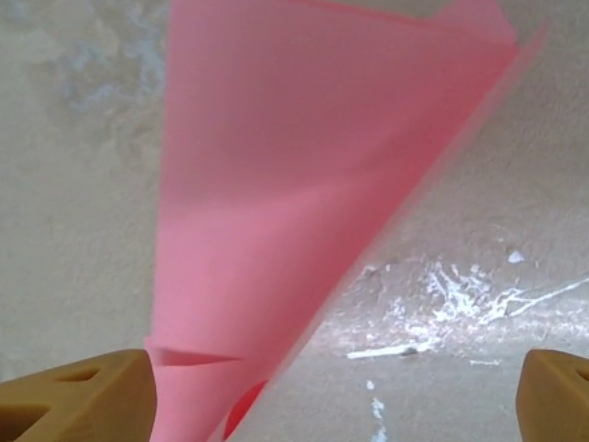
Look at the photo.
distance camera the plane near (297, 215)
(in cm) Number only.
15.5
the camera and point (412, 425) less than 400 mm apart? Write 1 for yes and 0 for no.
1
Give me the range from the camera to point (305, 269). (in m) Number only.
0.159
